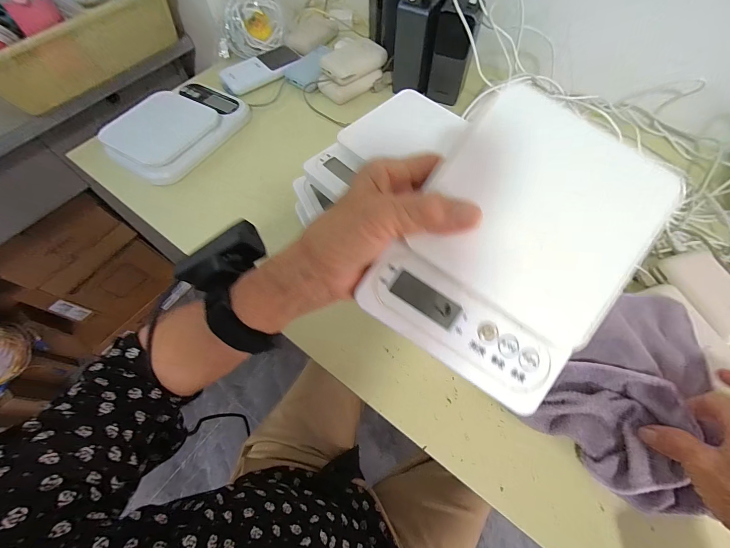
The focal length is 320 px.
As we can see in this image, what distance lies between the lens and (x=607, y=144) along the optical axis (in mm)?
188

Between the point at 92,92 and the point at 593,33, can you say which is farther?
the point at 92,92

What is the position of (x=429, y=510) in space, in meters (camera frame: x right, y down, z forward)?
(0.096, 0.355, 0.472)

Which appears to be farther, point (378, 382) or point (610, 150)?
point (378, 382)

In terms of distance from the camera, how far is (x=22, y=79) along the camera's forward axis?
510mm

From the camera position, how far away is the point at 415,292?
0.205 meters

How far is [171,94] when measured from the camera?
51.7 centimetres

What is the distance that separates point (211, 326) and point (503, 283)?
21.1 centimetres

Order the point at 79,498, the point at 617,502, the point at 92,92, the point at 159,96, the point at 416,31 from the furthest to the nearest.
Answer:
the point at 92,92, the point at 159,96, the point at 416,31, the point at 617,502, the point at 79,498

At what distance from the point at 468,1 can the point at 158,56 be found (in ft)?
2.019

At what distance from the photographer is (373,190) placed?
19.8 cm

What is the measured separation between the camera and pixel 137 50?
61.8cm

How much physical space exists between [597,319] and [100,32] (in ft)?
2.782

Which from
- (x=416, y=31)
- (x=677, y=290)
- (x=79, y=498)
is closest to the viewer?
(x=79, y=498)

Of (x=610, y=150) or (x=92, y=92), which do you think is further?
(x=92, y=92)

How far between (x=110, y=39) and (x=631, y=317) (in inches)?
35.93

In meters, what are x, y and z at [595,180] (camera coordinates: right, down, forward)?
(0.137, -0.055, 0.187)

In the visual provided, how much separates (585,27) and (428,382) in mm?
634

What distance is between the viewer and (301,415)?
21.30 inches

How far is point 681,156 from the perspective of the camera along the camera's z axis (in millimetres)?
465

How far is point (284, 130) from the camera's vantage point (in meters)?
0.516

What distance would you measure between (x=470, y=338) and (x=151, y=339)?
260 mm

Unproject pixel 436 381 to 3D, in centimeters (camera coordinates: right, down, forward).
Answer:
(7.4, 11.1, 32.4)
